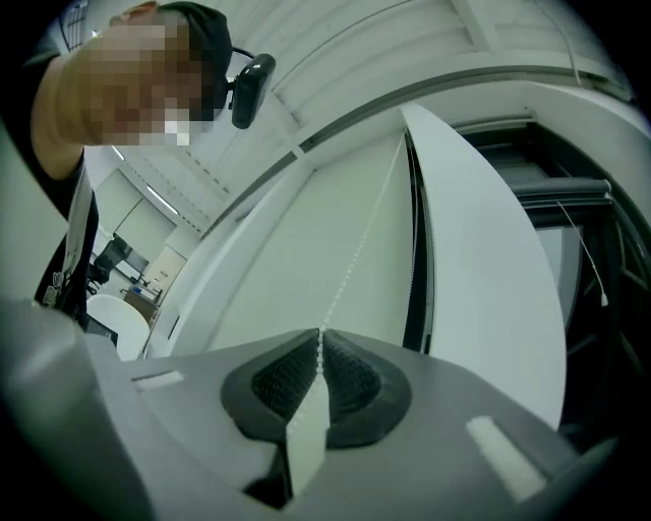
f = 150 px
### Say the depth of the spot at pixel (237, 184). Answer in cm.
192.0 cm from the camera.

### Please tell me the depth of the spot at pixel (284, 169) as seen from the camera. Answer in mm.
Roughly 1292 mm from the viewpoint.

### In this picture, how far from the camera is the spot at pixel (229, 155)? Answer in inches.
Looks like 59.6 in.

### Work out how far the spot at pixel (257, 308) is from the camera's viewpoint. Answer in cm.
About 44.9 cm from the camera.

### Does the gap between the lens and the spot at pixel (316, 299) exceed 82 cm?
No.

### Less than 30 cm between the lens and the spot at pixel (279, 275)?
No.

